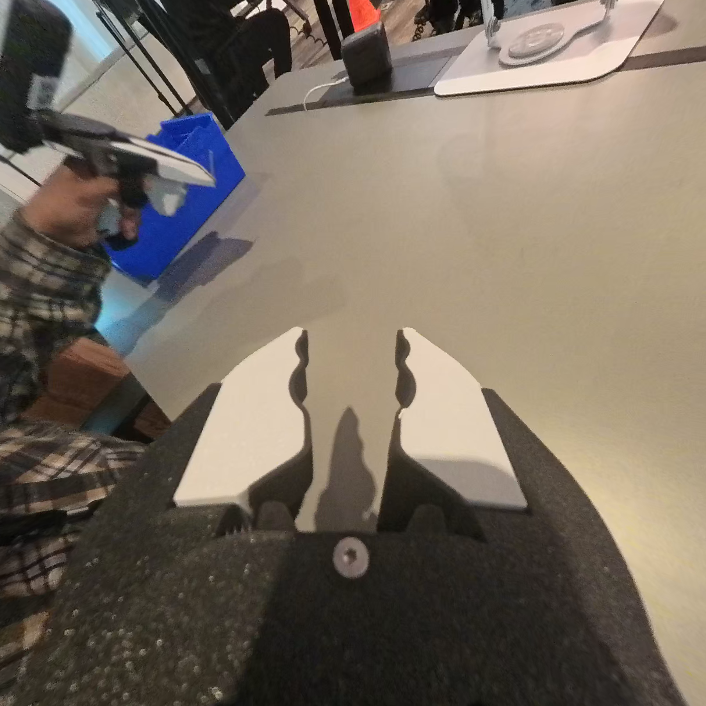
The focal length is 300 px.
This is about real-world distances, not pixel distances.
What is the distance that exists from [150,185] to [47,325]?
0.653 ft

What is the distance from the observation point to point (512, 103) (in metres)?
0.363

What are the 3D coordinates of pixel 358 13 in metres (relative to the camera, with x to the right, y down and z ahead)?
(0.051, -3.264, 2.844)

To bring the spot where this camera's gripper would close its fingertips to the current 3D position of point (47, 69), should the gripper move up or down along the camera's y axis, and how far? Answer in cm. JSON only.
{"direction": "up", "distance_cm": 24.3}

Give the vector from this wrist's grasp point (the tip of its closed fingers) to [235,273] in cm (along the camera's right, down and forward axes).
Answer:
(-17.0, -10.6, 28.7)

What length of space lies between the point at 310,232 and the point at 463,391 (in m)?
0.370

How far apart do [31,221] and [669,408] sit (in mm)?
564

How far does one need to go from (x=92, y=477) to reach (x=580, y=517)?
392mm

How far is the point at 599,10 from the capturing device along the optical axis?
368 millimetres

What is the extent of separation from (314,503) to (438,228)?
0.293m

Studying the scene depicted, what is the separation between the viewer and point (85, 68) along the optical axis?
3.457m

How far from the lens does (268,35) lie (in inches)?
76.88

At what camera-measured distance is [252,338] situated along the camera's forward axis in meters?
0.352

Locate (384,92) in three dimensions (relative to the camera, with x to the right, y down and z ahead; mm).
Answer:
(53, -443, 504)

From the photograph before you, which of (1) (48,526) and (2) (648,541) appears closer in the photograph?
(2) (648,541)

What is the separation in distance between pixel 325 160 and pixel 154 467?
53.1 cm

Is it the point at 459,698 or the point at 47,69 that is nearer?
the point at 459,698

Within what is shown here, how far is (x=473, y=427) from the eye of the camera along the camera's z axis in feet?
0.258

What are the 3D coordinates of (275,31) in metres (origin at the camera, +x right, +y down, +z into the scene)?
(-0.510, -2.130, 1.962)

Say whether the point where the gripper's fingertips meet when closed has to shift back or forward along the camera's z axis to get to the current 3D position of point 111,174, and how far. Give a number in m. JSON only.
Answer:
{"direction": "forward", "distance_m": 0.160}

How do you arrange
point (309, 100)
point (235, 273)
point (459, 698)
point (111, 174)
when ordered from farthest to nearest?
1. point (309, 100)
2. point (235, 273)
3. point (111, 174)
4. point (459, 698)

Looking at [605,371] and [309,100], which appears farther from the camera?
[309,100]

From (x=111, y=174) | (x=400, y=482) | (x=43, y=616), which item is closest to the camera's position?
(x=400, y=482)

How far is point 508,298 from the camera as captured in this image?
0.250 m

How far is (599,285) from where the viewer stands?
0.740 ft

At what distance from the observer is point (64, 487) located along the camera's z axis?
10.63 inches

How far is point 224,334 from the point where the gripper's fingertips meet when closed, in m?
0.284
